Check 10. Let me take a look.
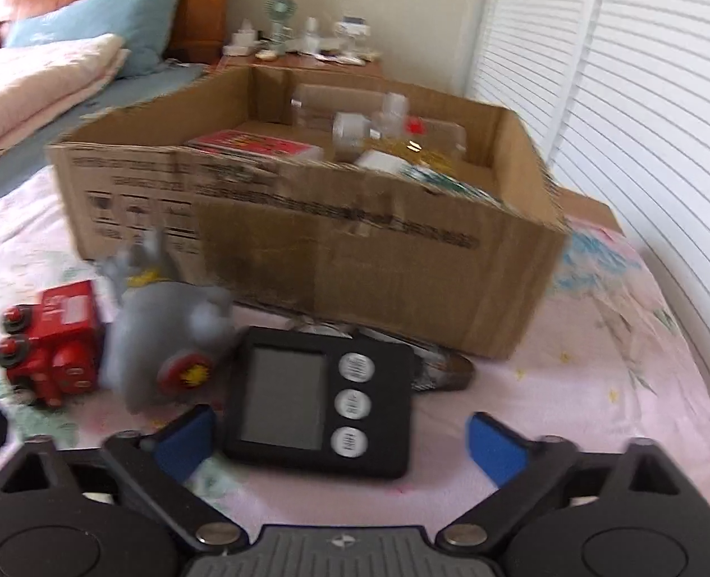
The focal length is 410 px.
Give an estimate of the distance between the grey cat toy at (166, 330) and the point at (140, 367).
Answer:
I'd say 0.016 meters.
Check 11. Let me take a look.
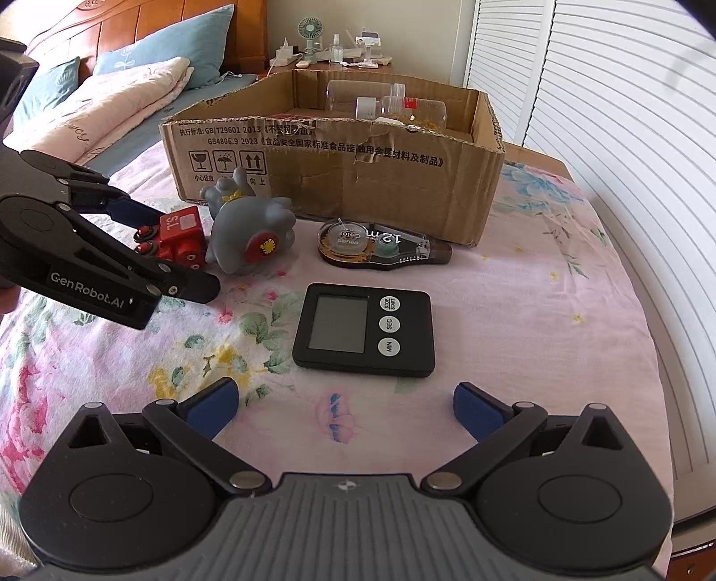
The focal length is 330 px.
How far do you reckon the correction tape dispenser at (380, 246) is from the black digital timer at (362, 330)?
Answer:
My estimate is 0.066 meters.
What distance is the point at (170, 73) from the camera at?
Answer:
Roughly 0.770 meters.
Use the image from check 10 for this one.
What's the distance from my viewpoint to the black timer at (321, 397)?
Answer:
It's about 0.148 meters away.
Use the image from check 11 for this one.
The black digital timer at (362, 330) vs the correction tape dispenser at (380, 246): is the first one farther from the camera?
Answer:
no
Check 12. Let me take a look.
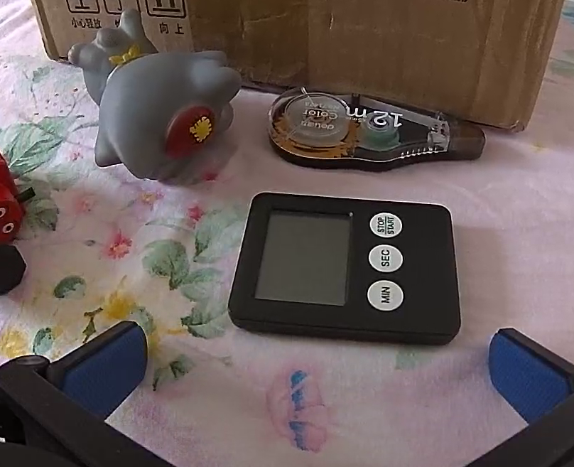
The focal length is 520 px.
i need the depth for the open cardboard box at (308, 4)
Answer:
The camera is 0.194 meters from the open cardboard box at (308, 4).
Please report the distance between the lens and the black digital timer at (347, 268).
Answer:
The black digital timer at (347, 268) sits about 0.163 meters away.
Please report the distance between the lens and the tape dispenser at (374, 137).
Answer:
Roughly 0.200 meters from the viewpoint.
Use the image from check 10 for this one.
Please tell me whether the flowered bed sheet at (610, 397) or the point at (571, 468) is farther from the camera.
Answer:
That's the flowered bed sheet at (610, 397).
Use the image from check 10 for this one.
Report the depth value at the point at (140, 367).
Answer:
Roughly 0.129 meters from the viewpoint.
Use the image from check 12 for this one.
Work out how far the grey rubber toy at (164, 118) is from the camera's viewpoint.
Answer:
Somewhere near 0.174 meters.
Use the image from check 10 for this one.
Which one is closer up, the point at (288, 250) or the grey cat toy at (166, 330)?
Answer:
The grey cat toy at (166, 330) is nearer the lens.
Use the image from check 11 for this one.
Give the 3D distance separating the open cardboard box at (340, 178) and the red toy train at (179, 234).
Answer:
About 0.109 meters apart.
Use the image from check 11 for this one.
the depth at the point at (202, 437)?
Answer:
0.068 meters or so.
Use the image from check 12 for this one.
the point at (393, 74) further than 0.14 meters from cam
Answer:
yes
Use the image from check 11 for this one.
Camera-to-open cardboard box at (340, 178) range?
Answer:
I'd say 0.205 meters.
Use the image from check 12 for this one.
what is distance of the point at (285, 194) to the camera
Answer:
0.183 meters, roughly.
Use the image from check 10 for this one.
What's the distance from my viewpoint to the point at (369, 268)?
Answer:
The point at (369, 268) sits about 0.170 meters away.
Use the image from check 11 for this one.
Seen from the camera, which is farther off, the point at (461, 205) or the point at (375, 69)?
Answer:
That would be the point at (375, 69).
